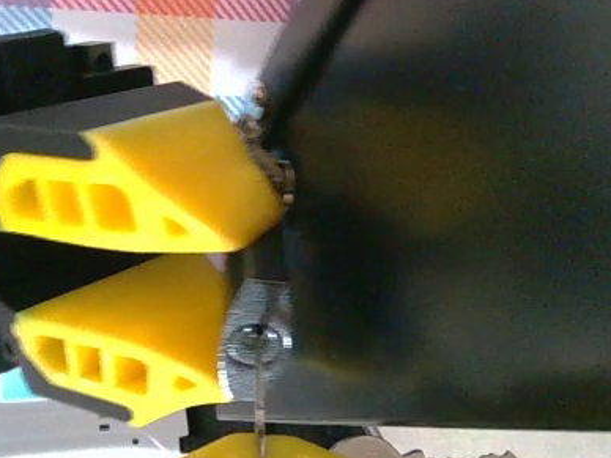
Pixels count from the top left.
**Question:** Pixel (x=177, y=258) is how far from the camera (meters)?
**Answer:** 0.173 meters

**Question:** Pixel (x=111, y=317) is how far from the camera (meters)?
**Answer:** 0.146 meters

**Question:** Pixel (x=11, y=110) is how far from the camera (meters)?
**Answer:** 0.162 meters

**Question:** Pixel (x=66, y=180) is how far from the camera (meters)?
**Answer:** 0.126 meters

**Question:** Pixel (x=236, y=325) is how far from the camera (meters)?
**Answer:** 0.117 meters

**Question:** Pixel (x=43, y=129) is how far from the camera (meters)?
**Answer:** 0.124 meters

